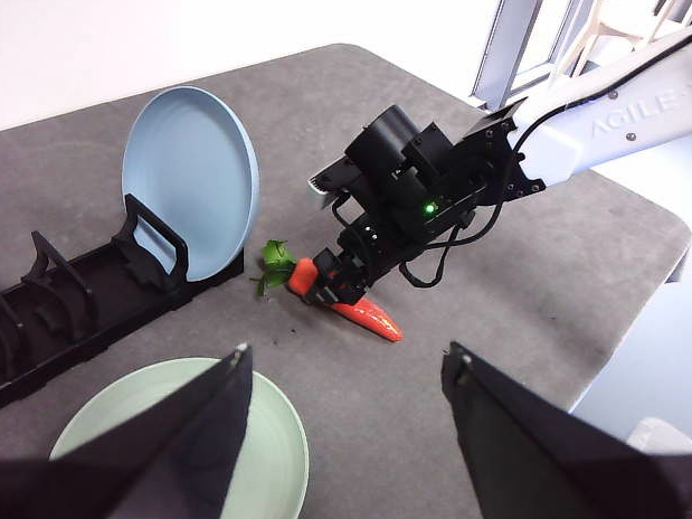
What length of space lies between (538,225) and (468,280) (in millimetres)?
172

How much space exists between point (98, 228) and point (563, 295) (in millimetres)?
572

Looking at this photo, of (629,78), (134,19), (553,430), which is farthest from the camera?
(134,19)

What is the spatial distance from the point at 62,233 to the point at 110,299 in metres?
0.134

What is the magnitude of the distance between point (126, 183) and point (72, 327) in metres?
0.172

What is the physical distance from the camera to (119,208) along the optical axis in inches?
25.29

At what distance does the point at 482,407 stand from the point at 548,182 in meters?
0.340

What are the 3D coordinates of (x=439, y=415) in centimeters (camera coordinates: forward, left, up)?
(48.9, -9.0, -15.0)

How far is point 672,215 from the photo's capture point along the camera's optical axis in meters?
0.788

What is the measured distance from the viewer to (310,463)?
17.34 inches

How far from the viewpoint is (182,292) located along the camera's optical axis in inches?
21.08

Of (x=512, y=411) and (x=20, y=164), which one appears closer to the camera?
(x=512, y=411)

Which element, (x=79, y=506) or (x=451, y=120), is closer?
(x=79, y=506)

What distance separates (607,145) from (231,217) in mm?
343

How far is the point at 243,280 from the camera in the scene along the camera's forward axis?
58.2 cm

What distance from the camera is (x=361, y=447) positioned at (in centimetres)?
45.6

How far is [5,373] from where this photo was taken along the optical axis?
44.6 centimetres

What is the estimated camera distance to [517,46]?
7.451 ft

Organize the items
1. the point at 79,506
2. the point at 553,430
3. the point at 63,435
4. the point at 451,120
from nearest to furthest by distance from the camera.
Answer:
the point at 79,506
the point at 553,430
the point at 63,435
the point at 451,120

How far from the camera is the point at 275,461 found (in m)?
0.432

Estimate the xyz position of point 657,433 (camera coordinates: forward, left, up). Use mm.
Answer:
(560, -344, -192)

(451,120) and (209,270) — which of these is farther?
(451,120)

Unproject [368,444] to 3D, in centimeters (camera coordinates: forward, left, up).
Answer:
(45.9, -2.0, -16.7)
